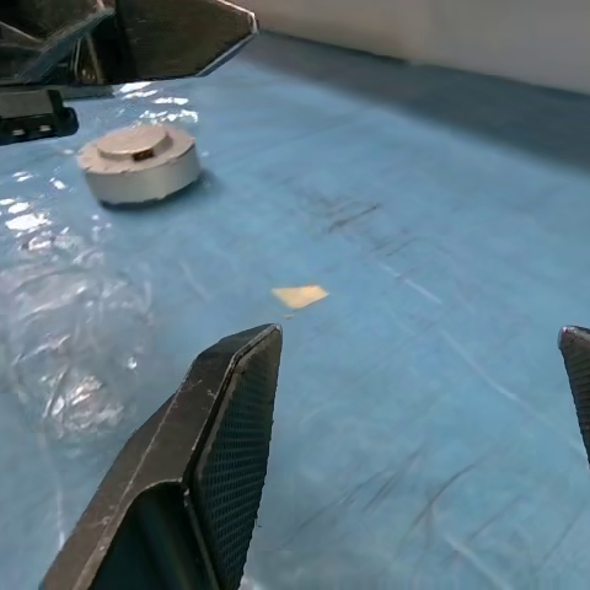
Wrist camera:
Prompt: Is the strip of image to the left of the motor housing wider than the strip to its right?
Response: no

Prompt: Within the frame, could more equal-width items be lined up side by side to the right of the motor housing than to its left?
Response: yes

